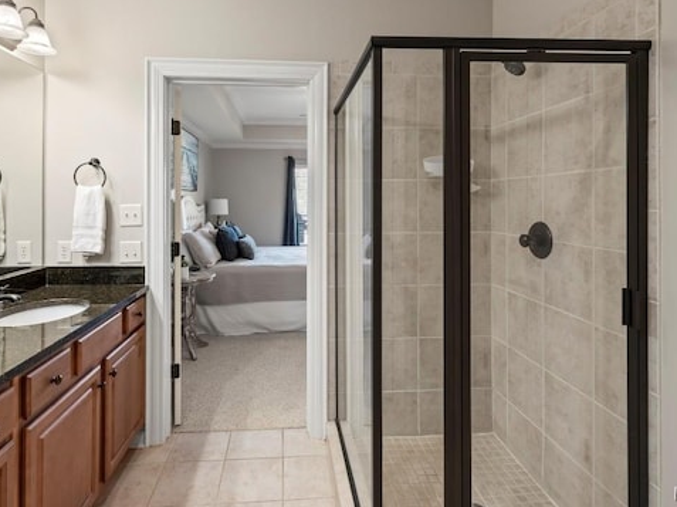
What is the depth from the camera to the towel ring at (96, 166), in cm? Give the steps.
Opposite edges: (72, 174), (107, 174)
True size parallel to the image plane ≈ 18.3 cm
Size in the image = 107 - 72 = 35 px
Focal length ≈ 420 px
Depth = focal length · true size / size in the image = 420 · 18.3 / 35 = 219.6 cm
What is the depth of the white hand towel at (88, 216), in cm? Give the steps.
Opposite edges: (91, 185), (88, 255)
True size parallel to the image plane ≈ 36.5 cm
Size in the image = √((91 - 88)² + (255 - 185)²) = 70 px
Depth = focal length · true size / size in the image = 420 · 36.5 / 70 = 219.0 cm
